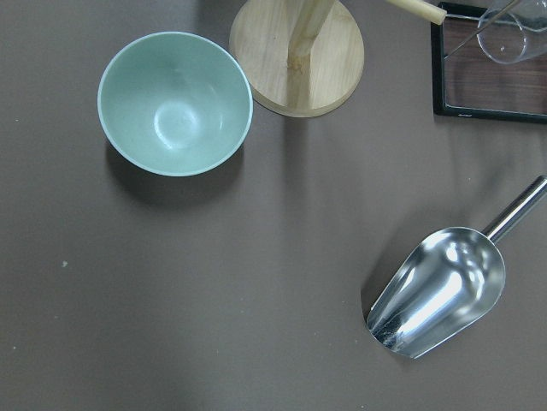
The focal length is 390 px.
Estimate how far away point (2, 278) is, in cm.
36.1
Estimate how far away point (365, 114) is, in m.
0.442
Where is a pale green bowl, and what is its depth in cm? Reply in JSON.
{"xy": [175, 98], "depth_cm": 39.8}
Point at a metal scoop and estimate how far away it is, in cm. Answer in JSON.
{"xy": [449, 282], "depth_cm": 41.2}
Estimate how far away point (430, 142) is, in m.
0.450
